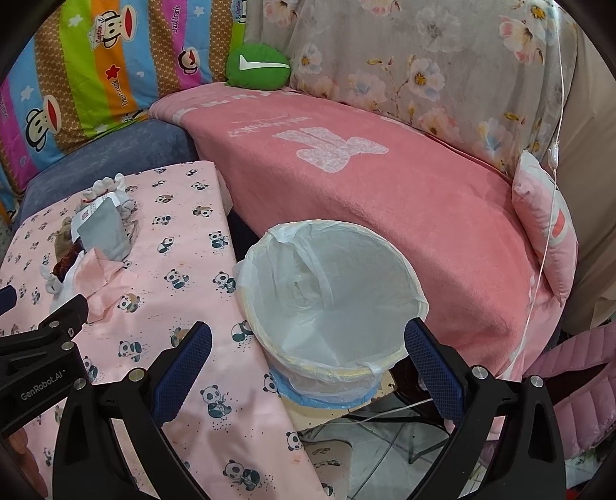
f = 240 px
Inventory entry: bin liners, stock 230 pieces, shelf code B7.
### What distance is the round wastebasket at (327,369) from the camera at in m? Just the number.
0.218

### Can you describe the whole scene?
A cluttered, colorful room is seen from above, with dark gripper fingers reaching in from the bottom. A surface covered in panda-print cloth holds a small pile of soft items, and a round bin with a pale liner stands beside it. Behind them are a pink-draped seat or bed, a floral curtain and a bright striped fabric with cartoon monkey faces.

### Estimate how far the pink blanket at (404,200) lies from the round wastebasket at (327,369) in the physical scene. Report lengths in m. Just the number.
0.331

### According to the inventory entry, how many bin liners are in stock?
230 pieces

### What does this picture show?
It shows a robot gripper's view of a room with a lined round bin between a panda-print cloth-covered surface and a seat or bed draped in pink.

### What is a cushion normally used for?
It is used to make sitting or leaning more comfortable.

